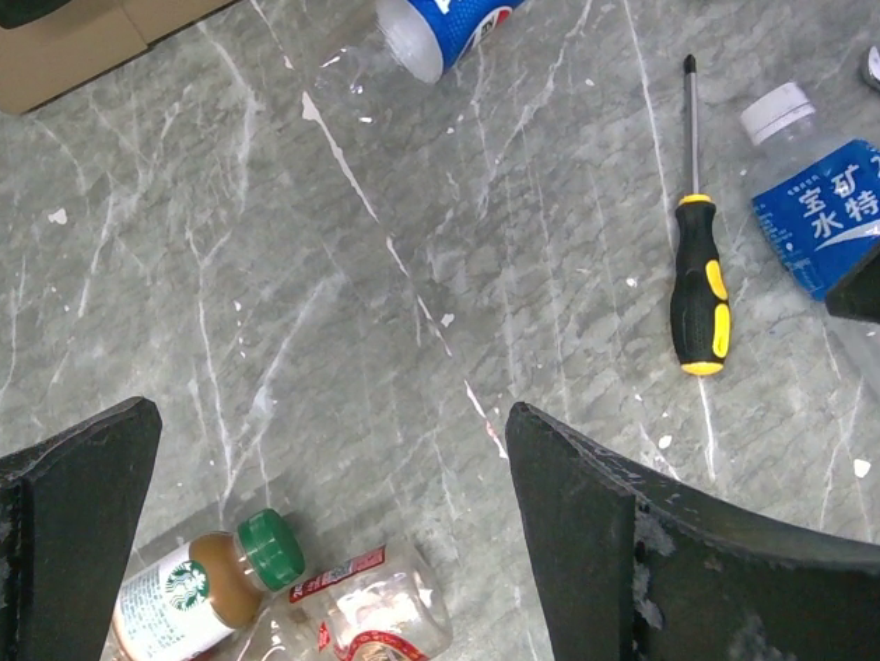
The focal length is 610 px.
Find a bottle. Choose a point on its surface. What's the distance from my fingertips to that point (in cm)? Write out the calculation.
Where the fingertips would meet: at (330, 411), depth ≈ 14.9 cm
Bottle: at (189, 601), depth ≈ 29.7 cm
Ahead = object depth - fingertip depth = 29.7 - 14.9 = 14.8 cm
Right of the fingertips ≈ -7.6 cm
Down from the fingertips ≈ 11.2 cm
Straight-line distance = sqrt(ahead^2 + right^2 + down^2) = sqrt(14.8^2 + (-7.6)^2 + 11.2^2) = 20.1 cm
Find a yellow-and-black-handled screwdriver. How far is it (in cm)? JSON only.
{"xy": [700, 314], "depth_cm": 32.6}
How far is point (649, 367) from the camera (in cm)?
35.0
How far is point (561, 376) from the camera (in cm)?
35.3
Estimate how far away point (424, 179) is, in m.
0.38
